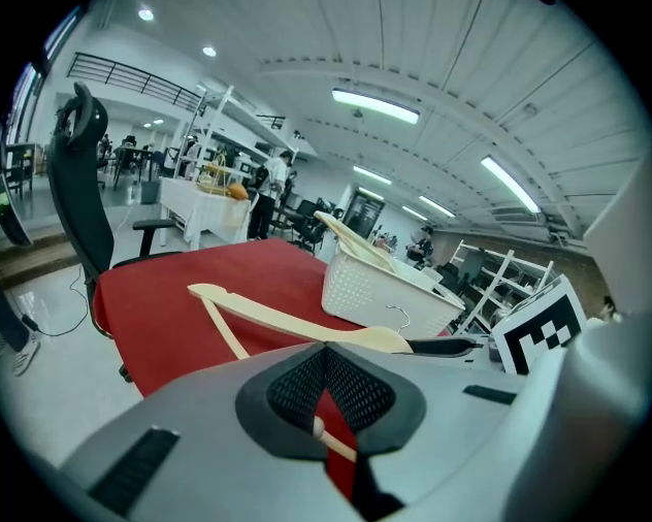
> Which is nearer in depth, point (x=419, y=341) or point (x=243, y=230)? Use a full sentence.
Of point (x=419, y=341) and point (x=243, y=230), the camera is closer to point (x=419, y=341).
> What is the depth value of point (x=354, y=164)? Use a full sentence.
The distance between the lens and point (x=354, y=164) is 4.70 m.
> Let me know the depth of point (x=265, y=226). Use a full sentence.
From the lens, point (x=265, y=226) is about 2.58 m away.
